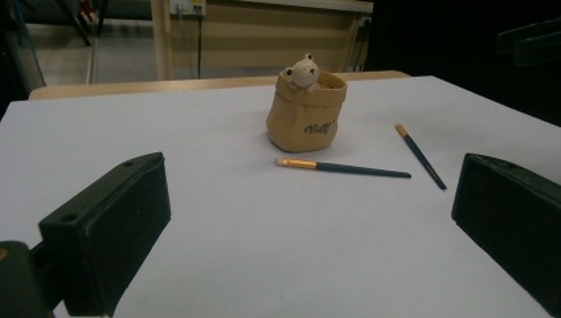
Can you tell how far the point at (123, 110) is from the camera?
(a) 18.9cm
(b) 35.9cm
b
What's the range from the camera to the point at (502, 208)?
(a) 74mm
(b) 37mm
a
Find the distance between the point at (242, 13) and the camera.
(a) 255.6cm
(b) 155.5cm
b
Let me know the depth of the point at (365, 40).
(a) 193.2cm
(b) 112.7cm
a
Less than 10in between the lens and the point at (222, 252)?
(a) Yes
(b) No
a
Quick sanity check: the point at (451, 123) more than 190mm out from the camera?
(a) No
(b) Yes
b
